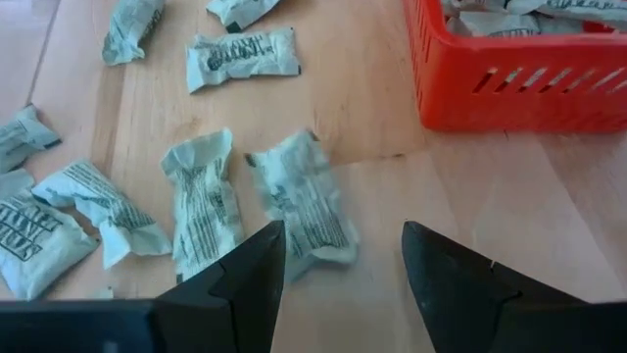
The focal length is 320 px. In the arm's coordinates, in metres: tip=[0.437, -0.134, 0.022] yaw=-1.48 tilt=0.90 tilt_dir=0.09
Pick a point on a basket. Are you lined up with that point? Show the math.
Basket: pixel (509, 83)
Spot straight below the gripper: (345, 237)
Offset right in the image: about 0.048 m
Offset up in the image: about 0.034 m
Image right, in the arm's axes = (cos(yaw), sin(yaw)) = (cos(-1.48), sin(-1.48)) = (0.091, -0.996)
Image up, in the arm's axes = (-sin(yaw), cos(yaw)) = (0.996, 0.091)
Move = offset right * image right + offset up * image up = 0.048 * (0.091, -0.996) + 0.034 * (0.996, 0.091) = (0.038, -0.045) m
New position = tip + move = (0.437, -0.134) + (0.038, -0.045) = (0.475, -0.179) m
Length of the move = sqrt(0.038^2 + (-0.045)^2) = 0.059 m
Lined up (within 0.02 m)? 0.059 >= 0.02, so no
